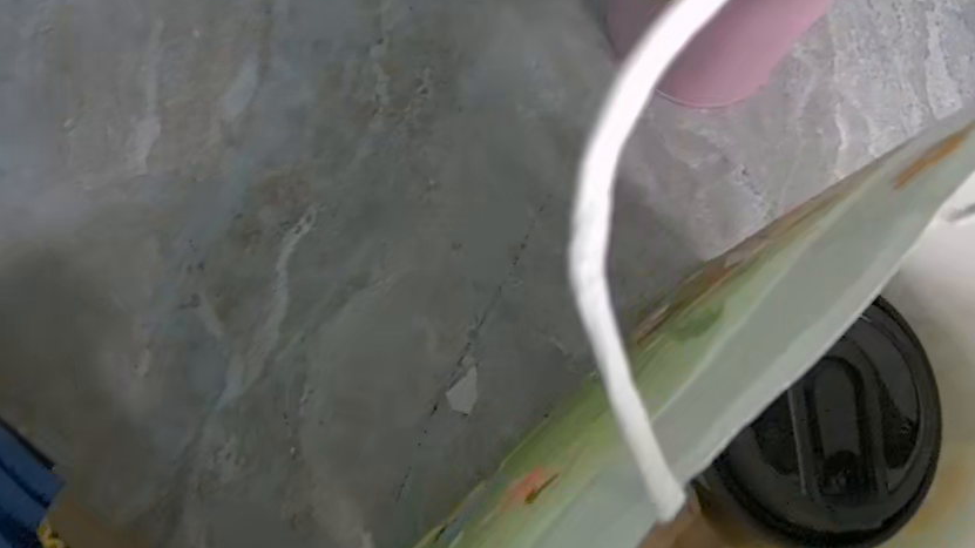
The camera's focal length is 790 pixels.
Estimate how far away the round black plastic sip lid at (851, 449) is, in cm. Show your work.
Physical span: about 7.5 cm
Endpoints: (763, 536), (932, 371)
Span in the image = sqrt((932 - 763)^2 + (536 - 371)^2) = 236 px
Distance = focal length * physical span / span in the image = 790 * 7.5 / 236 = 25.1 cm
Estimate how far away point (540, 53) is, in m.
0.435
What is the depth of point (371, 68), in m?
0.415
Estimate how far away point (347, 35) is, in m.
0.418
